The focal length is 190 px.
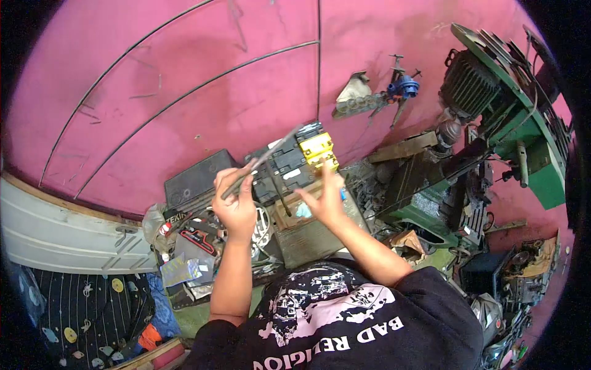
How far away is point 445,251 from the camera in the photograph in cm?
125.0

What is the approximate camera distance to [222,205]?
28.9 centimetres

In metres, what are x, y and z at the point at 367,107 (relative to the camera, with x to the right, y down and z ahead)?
(0.260, -0.264, 0.563)

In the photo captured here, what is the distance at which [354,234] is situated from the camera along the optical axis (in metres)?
0.40

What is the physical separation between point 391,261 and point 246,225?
0.32 m

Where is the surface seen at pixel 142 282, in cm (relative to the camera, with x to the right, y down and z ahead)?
(-164.2, 107.0, 142.2)

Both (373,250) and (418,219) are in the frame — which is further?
(418,219)

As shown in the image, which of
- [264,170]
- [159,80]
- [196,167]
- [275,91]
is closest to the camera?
[159,80]

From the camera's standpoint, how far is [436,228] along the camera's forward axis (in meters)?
0.94

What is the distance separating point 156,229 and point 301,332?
0.86m

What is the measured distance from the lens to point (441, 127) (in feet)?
4.28

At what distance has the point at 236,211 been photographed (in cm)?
29.8

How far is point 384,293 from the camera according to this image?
25.5cm

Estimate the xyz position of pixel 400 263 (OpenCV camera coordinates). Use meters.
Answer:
(0.252, 0.179, 0.357)

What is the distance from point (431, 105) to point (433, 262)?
5.183 ft

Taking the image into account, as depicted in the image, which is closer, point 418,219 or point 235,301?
point 235,301

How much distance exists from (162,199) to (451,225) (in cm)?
169.3

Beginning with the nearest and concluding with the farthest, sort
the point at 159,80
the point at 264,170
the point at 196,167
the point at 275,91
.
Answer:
the point at 159,80
the point at 275,91
the point at 196,167
the point at 264,170

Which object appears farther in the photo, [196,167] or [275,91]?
[196,167]

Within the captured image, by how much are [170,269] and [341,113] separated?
94.5 cm

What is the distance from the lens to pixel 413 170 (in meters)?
1.04

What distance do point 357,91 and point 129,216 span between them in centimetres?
116.5

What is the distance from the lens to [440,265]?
4.128ft
